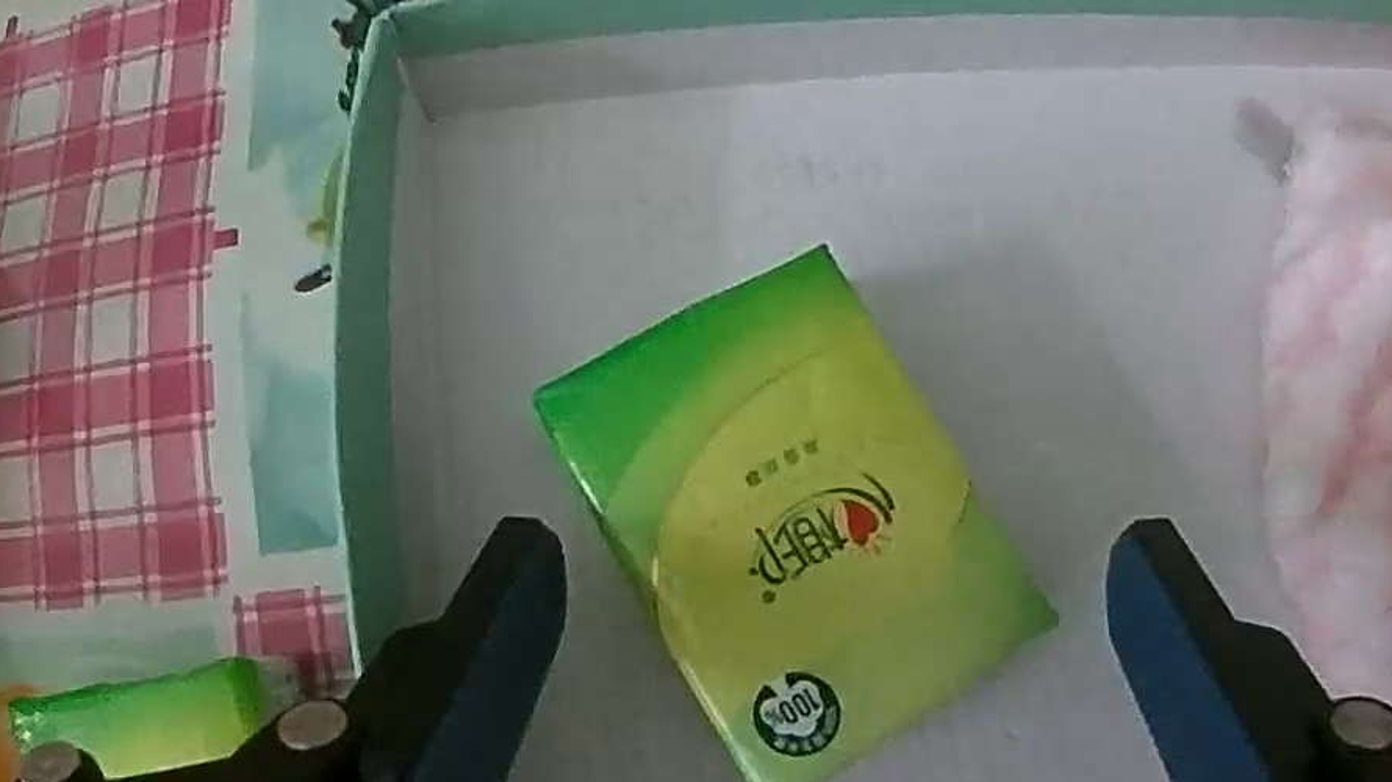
What is the distance between the camera and the green tissue pack? Report lengths in centimeters. ~12.0 centimeters
The green tissue pack width? Report lengths in centimeters. ~4.5 centimeters
